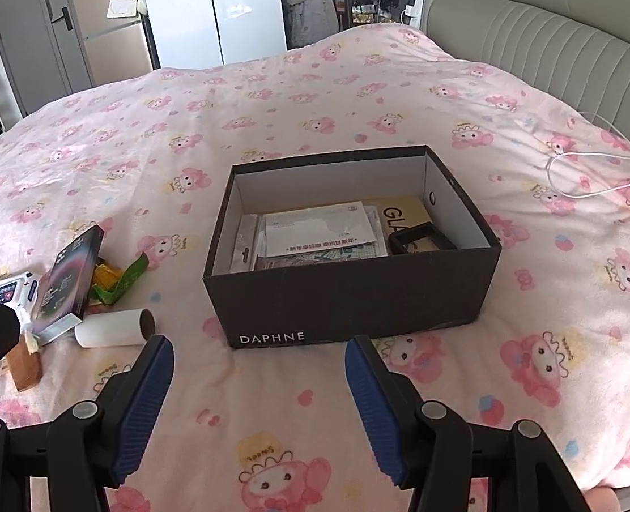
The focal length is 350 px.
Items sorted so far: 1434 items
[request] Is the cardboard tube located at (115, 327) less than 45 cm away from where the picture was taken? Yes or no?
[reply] yes
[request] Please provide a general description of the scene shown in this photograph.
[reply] An open container holding papers and other items rests on a bed covered with pink, cartoon-patterned fabric. Several small objects lie to the left, and two gripper devices with blue pads extend into the foreground. A padded headboard and a white cable are visible on the right.
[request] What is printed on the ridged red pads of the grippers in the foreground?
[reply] The pads are blue, not red, and no print is visible.
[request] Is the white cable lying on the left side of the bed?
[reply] No, it is on the right.
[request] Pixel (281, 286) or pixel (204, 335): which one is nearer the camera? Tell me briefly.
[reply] Pixel (281, 286), I think.
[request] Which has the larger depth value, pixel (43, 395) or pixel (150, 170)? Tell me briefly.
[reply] The more distant is pixel (150, 170).
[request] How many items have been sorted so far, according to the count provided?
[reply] 1434 items
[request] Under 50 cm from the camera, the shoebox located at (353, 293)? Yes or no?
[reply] yes
